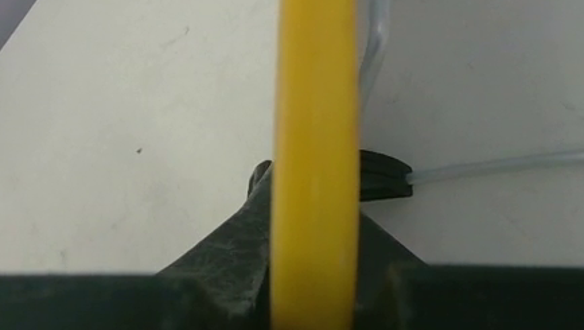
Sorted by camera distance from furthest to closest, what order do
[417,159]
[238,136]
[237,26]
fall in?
[237,26] > [238,136] > [417,159]

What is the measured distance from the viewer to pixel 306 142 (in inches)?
2.70

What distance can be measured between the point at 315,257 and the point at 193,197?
10.01 inches

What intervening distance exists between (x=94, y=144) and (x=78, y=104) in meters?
0.043

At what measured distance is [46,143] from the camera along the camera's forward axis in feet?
1.346

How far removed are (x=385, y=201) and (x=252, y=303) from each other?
0.188 meters

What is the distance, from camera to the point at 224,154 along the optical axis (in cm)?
31.2

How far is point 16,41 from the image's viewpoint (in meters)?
0.487

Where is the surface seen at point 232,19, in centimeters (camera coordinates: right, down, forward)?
(-3.5, -8.6, 34.1)

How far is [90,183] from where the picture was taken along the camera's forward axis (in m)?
0.369

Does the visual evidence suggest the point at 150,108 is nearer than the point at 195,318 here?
No

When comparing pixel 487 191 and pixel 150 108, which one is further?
pixel 150 108

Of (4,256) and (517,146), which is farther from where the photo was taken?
(4,256)

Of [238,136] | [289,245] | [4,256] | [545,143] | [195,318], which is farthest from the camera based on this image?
[4,256]

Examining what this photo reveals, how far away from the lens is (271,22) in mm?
323

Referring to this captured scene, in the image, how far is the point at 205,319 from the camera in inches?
1.73

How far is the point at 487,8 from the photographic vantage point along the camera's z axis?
0.814 feet

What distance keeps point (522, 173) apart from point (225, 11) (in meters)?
0.204

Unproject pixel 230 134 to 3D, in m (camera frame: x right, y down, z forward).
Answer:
(-0.032, -0.017, 0.314)

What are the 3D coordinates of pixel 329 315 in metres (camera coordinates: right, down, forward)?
(0.004, 0.017, 0.067)

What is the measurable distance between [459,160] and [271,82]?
11.5 centimetres

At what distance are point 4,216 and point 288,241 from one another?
397mm

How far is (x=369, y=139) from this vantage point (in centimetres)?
26.3
